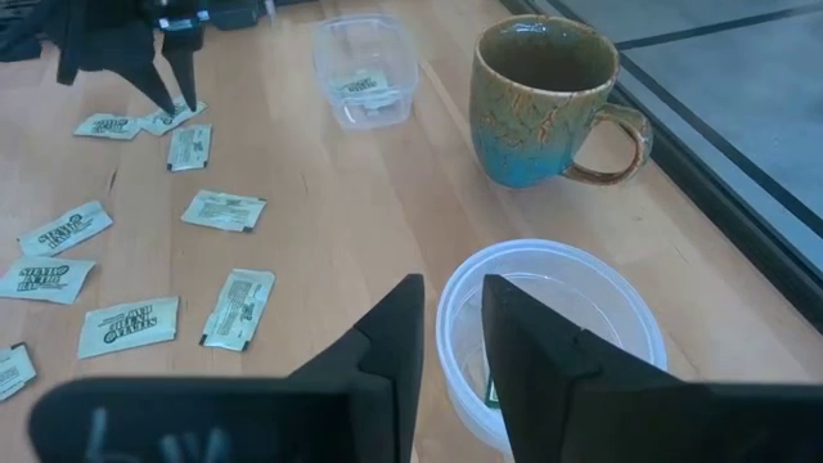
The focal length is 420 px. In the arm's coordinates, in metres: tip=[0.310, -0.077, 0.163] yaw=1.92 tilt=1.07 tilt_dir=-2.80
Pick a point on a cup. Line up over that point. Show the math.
Cup: at (547, 63)
Going straight down, the gripper lands at: (427, 457)
Offset right in the image: about 0.101 m
Offset up in the image: about 0.261 m
Image right, in the arm's axes = (cos(yaw), sin(yaw)) = (cos(1.92), sin(1.92)) = (-0.342, 0.940)
Image up, in the arm's axes = (-sin(yaw), cos(yaw)) = (-0.940, -0.342)
Move = offset right * image right + offset up * image up = 0.101 * (-0.342, 0.940) + 0.261 * (-0.940, -0.342) = (-0.280, 0.006) m
Goal = tip + move = (0.310, -0.077) + (-0.280, 0.006) = (0.030, -0.071) m
Length of the move = sqrt((-0.280)^2 + 0.006^2) = 0.280 m
Already lined up (within 0.02 m)? 0.280 >= 0.02, so no
